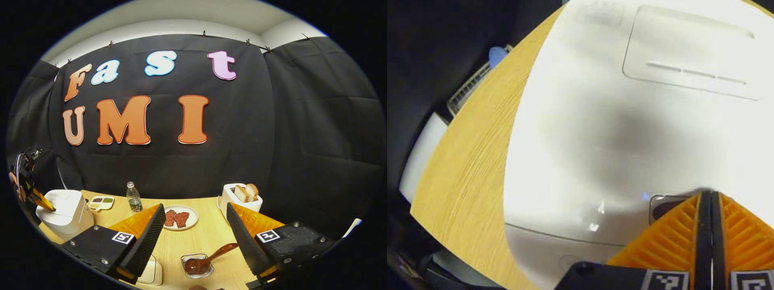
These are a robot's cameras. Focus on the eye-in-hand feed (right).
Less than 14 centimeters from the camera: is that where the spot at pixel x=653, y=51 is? No.
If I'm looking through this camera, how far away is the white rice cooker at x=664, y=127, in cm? The white rice cooker at x=664, y=127 sits about 16.6 centimeters away.
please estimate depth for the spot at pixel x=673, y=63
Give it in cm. Looks like 17.8 centimeters.
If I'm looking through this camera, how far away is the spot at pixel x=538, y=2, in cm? 98.8 centimeters, roughly.
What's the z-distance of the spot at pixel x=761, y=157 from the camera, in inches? Looks like 5.9 inches.
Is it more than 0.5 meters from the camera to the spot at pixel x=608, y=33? No.
